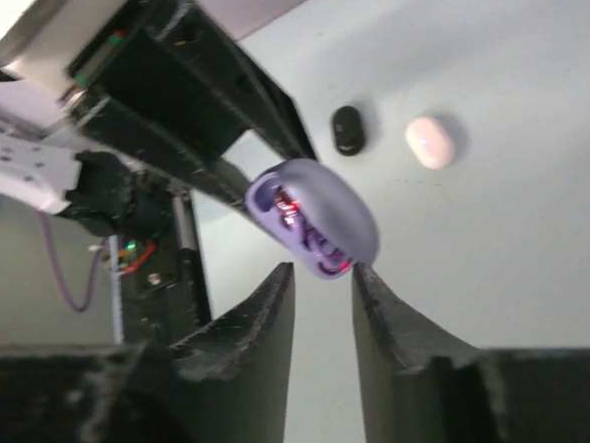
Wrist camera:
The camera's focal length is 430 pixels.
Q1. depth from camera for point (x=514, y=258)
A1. Around 400mm.

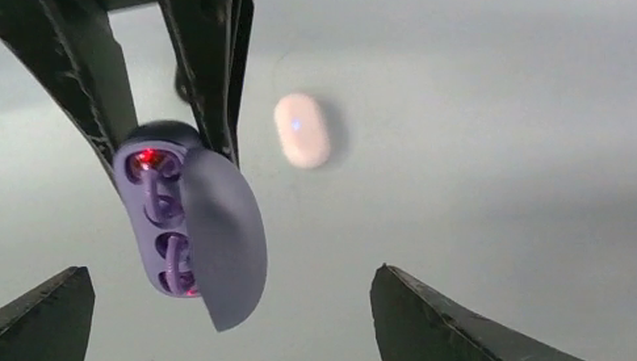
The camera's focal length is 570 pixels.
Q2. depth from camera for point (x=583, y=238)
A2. Around 493mm.

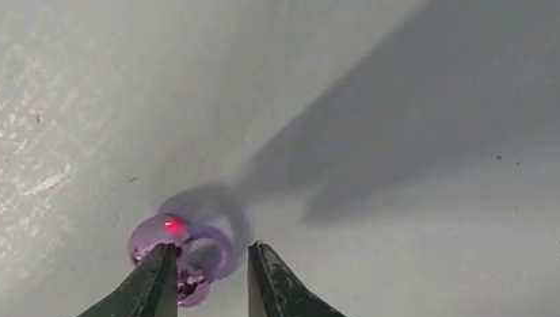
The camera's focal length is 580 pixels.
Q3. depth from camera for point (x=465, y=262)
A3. Around 154mm.

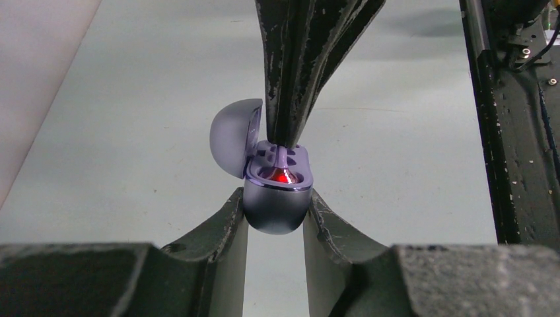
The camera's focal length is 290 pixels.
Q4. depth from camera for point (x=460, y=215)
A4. Around 351mm.

